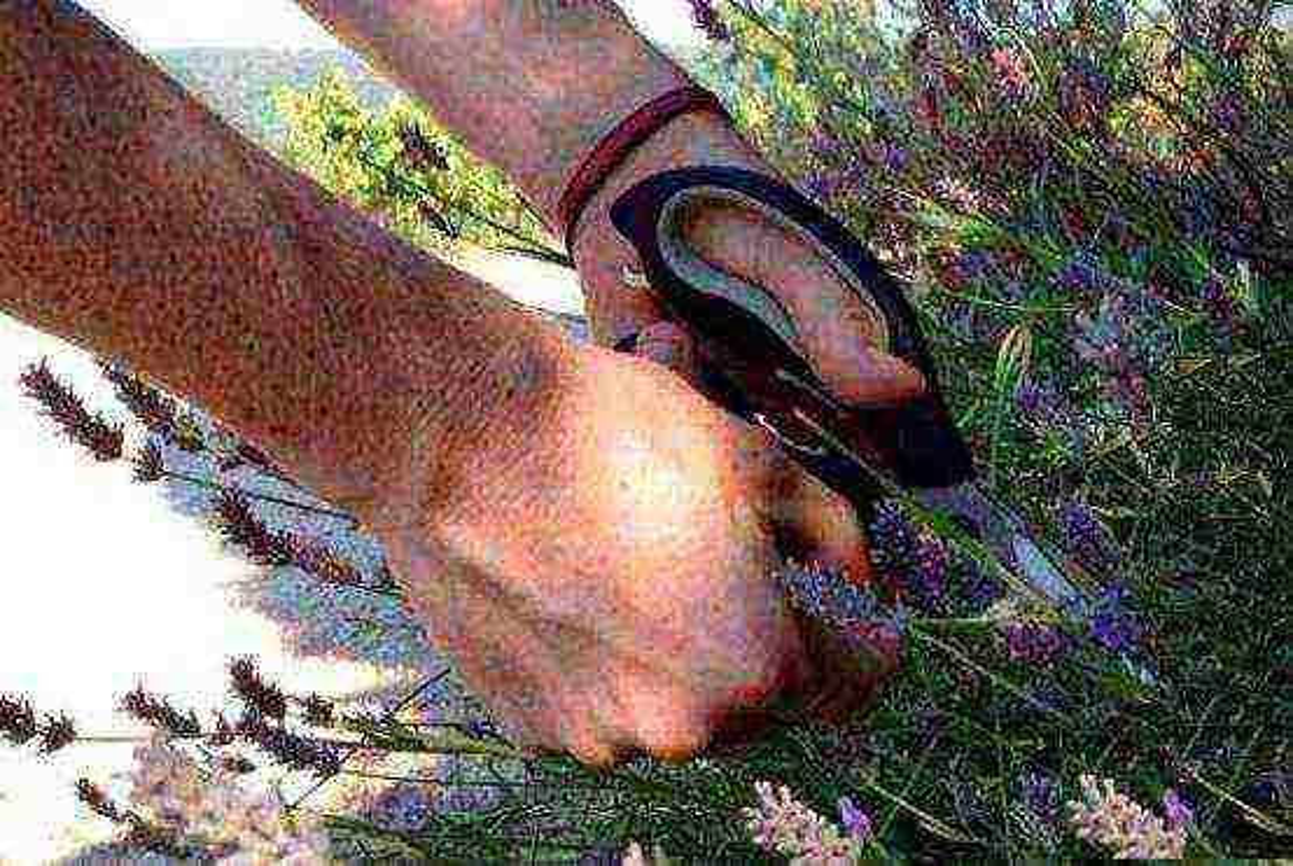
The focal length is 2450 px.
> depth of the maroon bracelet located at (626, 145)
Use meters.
About 0.742 m from the camera.
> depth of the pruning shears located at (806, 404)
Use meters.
About 0.678 m from the camera.
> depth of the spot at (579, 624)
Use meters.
About 0.568 m from the camera.
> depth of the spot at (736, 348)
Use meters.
About 0.687 m from the camera.
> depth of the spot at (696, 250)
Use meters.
About 0.690 m from the camera.
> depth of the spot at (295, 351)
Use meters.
About 0.547 m from the camera.
